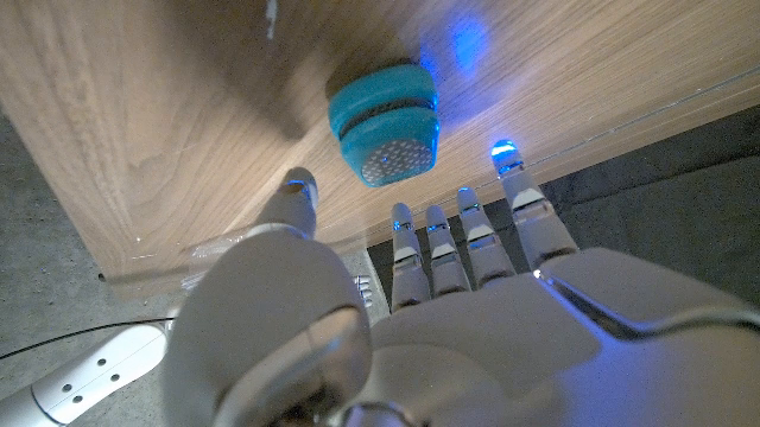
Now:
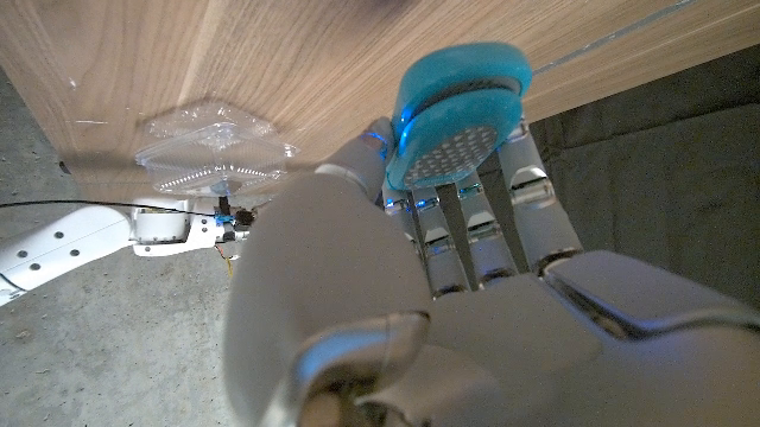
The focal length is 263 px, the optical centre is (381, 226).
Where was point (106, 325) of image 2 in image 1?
out of view
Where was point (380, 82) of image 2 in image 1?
[404, 190]
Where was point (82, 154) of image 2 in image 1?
[127, 275]
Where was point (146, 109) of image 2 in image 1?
[194, 241]
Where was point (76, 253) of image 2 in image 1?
[116, 377]
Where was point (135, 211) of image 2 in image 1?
[172, 322]
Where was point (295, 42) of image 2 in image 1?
[335, 184]
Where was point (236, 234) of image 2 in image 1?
hidden
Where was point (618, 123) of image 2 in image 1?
[624, 179]
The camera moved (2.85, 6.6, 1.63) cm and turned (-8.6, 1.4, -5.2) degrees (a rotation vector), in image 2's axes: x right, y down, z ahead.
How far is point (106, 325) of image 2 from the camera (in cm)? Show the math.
Same point in image 1: out of view, so can't triangulate
Estimated depth ≈ 64.3 cm
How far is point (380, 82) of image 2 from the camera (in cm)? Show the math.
Same point in image 1: (404, 190)
Lens distortion: small, but non-square pixels can throw off triangulation
Estimated depth ≈ 30.9 cm
